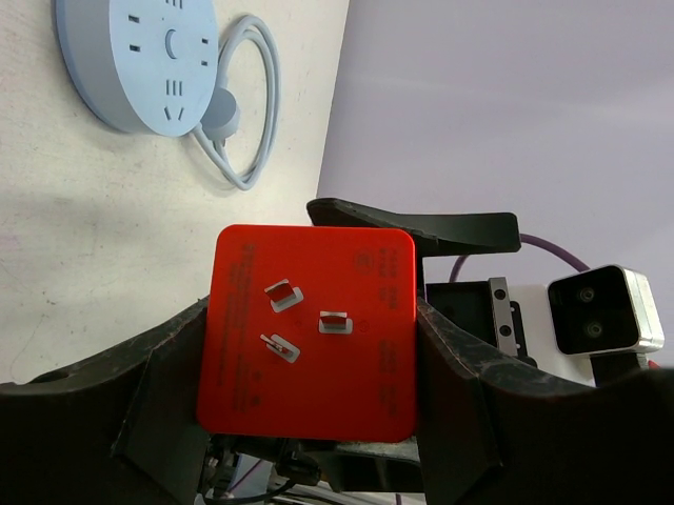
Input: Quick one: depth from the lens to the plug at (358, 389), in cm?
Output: 11.2 centimetres
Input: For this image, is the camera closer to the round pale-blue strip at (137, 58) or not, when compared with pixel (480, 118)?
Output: yep
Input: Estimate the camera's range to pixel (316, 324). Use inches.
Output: 4.6 inches
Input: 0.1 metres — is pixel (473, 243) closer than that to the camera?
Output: nope
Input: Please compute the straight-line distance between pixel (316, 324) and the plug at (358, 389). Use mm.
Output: 21 millimetres
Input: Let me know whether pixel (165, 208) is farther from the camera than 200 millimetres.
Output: yep
